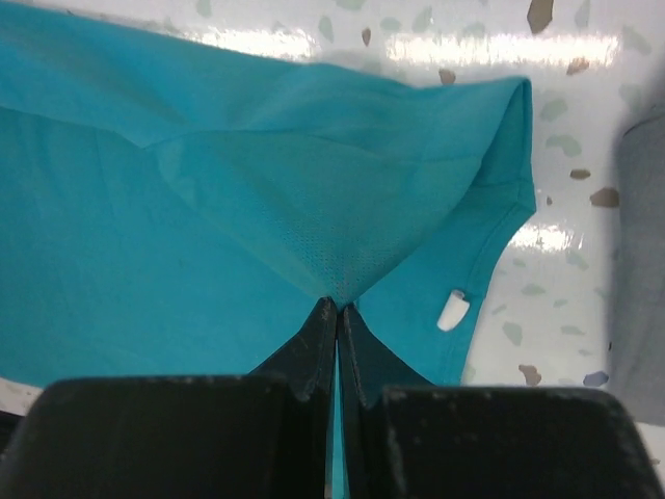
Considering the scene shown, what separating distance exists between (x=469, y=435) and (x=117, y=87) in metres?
0.301

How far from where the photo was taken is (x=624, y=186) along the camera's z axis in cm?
21.6

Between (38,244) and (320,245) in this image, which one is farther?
(38,244)

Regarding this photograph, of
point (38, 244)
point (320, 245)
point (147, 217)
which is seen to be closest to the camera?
point (320, 245)

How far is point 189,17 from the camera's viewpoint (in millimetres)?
251

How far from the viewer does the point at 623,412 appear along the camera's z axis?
0.033 m

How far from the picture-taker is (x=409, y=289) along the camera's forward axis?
0.899ft

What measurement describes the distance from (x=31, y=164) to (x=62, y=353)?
180mm

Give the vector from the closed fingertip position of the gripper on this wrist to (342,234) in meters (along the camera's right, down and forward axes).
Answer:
(0.002, -0.026, 0.005)

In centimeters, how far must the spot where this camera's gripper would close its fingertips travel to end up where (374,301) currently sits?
13.5

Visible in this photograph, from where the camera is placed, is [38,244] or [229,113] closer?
[229,113]

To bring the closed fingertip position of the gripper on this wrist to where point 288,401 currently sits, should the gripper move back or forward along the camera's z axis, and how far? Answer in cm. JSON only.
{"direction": "back", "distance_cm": 10.9}

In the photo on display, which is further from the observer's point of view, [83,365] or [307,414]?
[83,365]

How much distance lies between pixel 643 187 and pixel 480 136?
0.089m

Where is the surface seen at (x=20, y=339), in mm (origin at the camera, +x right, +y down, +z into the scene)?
(-312, 81, 393)

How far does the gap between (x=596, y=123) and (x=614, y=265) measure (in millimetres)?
86

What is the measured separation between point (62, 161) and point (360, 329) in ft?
1.022

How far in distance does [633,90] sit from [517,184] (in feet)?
0.236

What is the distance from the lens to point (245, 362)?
33.9cm

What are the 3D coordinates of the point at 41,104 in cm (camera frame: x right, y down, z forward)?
(-20.9, -10.5, 28.1)

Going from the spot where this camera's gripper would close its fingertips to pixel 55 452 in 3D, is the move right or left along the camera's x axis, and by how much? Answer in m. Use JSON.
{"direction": "left", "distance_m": 0.020}

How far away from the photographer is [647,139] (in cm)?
20.0

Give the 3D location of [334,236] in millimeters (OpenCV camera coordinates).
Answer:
(-3, -7, 153)

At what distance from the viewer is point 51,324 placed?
1.234 feet

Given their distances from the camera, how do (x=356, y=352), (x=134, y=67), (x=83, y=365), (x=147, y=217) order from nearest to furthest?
(x=356, y=352) → (x=134, y=67) → (x=147, y=217) → (x=83, y=365)

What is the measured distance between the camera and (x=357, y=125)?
0.207 meters

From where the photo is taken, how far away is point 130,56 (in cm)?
25.5
